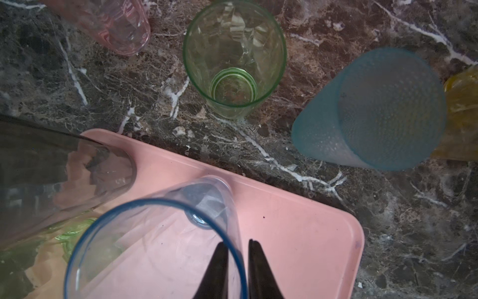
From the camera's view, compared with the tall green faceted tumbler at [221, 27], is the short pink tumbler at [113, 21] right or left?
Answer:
left
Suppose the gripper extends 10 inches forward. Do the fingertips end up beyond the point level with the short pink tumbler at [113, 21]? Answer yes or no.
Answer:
yes
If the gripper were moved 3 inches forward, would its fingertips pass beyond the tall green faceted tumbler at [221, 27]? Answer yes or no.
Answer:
no
